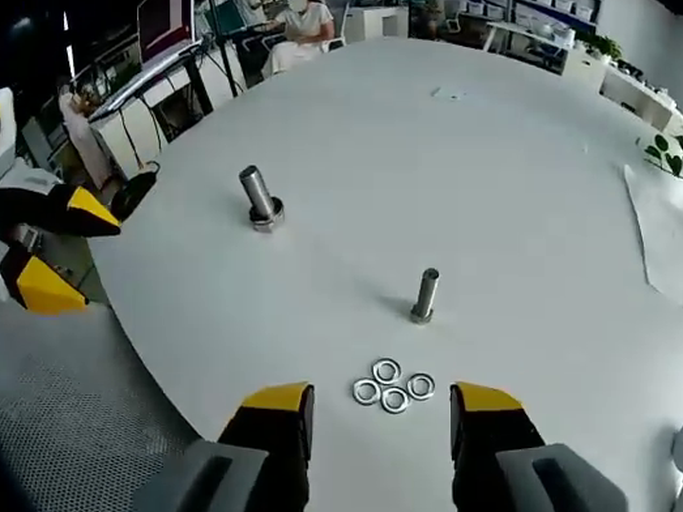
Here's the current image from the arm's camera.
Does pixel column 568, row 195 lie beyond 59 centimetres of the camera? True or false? False.
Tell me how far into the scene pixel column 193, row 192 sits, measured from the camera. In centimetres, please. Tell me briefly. Pixel column 193, row 192 sits 34 centimetres from the camera.
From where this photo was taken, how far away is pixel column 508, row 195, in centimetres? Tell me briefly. Along the camera's viewing axis, pixel column 508, row 195 is 26 centimetres out.
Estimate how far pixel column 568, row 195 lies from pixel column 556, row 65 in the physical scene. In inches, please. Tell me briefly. The 3D distance between pixel column 556, row 65 and pixel column 568, row 195 comes to 168 inches.
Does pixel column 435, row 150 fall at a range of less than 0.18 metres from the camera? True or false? False.
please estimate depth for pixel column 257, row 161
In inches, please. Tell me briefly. From the viewpoint of this photo, pixel column 257, row 161 is 14 inches away.
